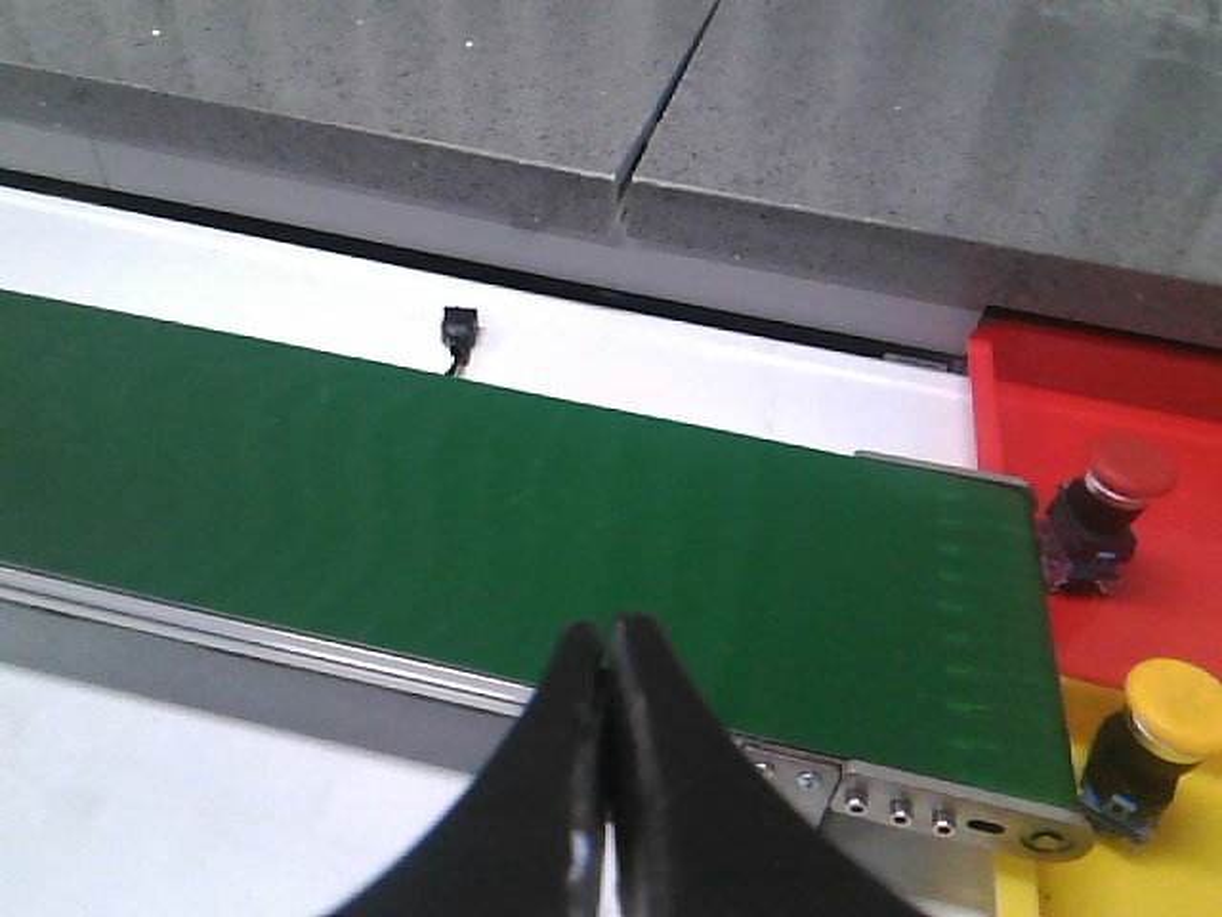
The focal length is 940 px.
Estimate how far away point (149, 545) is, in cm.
35.4
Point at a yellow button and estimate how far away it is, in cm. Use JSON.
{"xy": [1173, 696], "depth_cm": 33.0}
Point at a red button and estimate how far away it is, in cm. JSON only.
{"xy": [1131, 467], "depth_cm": 41.2}
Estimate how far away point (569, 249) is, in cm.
59.5
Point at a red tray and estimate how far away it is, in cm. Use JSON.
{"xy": [1051, 386], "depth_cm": 56.8}
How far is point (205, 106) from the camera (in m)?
0.575
